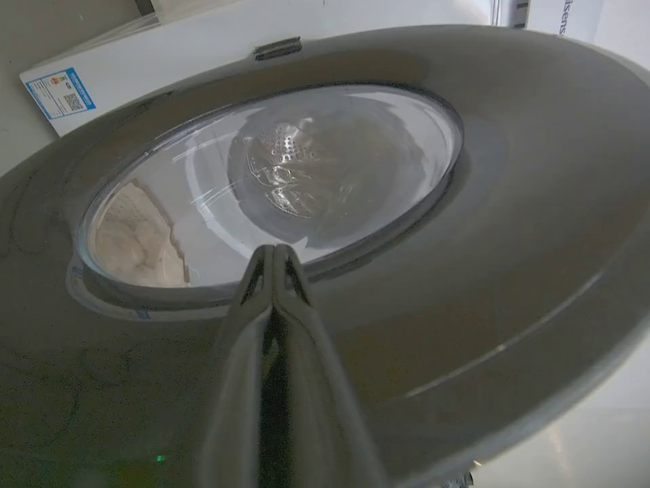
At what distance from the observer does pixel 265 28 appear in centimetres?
41.9

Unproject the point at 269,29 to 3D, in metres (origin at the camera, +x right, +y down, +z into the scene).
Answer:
(-0.073, -0.282, 0.419)

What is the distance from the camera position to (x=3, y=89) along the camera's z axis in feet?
1.471

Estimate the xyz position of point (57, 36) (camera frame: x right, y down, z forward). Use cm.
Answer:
(-50.1, -39.3, 53.7)

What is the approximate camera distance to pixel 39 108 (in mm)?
508

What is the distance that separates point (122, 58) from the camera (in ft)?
1.503

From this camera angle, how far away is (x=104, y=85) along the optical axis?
0.486 meters

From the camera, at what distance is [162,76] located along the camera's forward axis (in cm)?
46.9

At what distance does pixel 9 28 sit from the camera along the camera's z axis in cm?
45.2

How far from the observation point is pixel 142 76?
1.554 feet

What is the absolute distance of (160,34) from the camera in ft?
1.427
